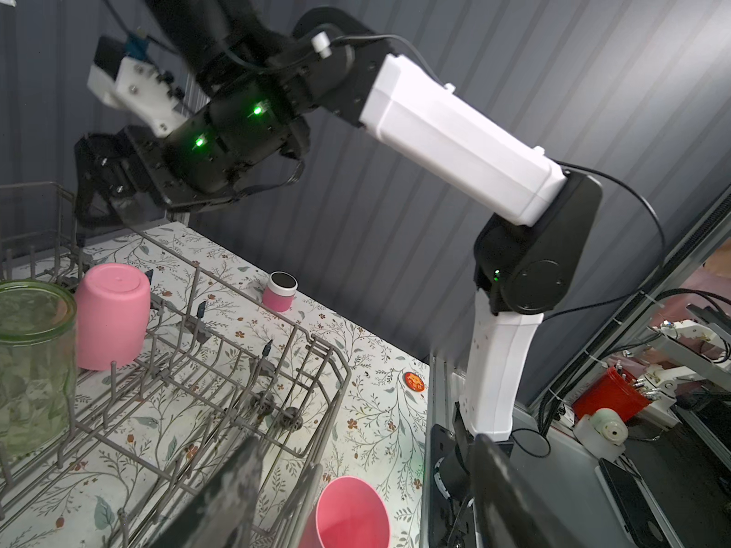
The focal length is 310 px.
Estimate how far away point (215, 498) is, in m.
0.069
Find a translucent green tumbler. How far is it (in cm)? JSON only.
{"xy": [14, 366], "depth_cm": 23.5}
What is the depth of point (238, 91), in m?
0.234
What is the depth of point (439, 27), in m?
0.549
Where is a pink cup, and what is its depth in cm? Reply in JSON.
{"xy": [112, 295], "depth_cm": 33.3}
